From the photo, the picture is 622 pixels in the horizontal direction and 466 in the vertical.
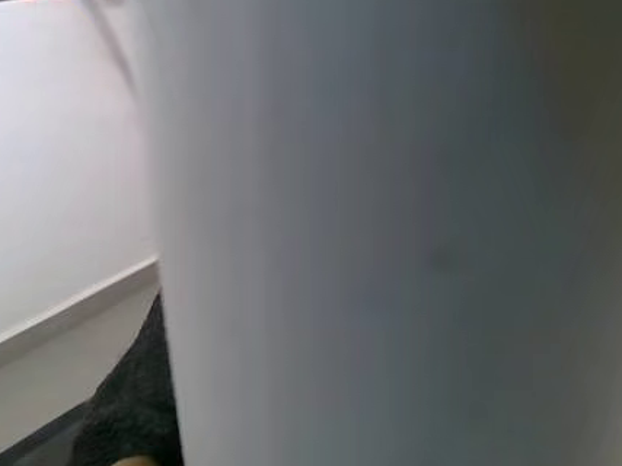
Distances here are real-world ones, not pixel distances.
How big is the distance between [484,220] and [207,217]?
0.02m

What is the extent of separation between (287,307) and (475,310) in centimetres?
1.6

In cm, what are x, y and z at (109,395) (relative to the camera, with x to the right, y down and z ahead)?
(-2.4, 1.9, 7.0)

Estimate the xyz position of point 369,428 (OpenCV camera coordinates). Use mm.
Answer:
(5, 18, 57)

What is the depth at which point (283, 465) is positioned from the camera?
0.06 meters

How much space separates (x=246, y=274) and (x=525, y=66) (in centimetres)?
2.9

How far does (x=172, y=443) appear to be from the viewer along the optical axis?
0.225 feet

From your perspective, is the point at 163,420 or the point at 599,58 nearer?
the point at 599,58

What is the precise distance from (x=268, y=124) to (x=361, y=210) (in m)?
0.01

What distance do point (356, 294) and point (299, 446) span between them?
1.9 centimetres

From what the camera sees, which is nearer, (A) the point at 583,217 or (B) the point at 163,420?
(A) the point at 583,217

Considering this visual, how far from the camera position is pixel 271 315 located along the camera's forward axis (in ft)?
0.18

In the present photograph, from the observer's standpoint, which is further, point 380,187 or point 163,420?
point 163,420

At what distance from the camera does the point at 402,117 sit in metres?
0.04

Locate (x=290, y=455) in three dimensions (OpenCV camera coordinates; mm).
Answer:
(-2, 22, 60)

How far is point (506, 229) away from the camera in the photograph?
4.7cm

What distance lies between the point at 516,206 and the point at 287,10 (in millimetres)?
23

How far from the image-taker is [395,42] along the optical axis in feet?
0.14

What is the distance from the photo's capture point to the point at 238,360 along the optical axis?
58mm

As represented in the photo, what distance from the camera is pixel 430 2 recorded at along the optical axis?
4.0 centimetres

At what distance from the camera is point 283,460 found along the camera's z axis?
0.06 metres
